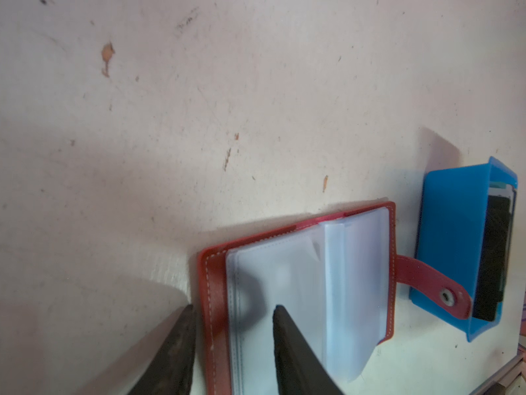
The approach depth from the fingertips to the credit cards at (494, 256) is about 73 mm.
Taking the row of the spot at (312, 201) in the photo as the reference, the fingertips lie below it.
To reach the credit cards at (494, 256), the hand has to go right.
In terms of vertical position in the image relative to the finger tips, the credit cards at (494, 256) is further up.
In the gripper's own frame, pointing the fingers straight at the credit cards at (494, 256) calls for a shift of 210 mm right and 33 mm down.
